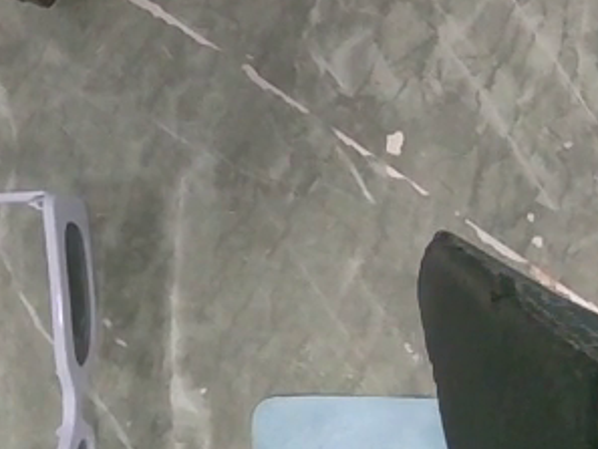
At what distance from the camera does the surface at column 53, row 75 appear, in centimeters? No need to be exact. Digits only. 33
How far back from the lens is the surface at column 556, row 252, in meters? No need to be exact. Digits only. 0.32
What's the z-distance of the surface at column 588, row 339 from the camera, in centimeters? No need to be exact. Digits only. 10
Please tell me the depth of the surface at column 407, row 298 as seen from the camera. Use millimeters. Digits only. 321
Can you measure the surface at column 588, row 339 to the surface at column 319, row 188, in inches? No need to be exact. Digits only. 9
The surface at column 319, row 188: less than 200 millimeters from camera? Nope
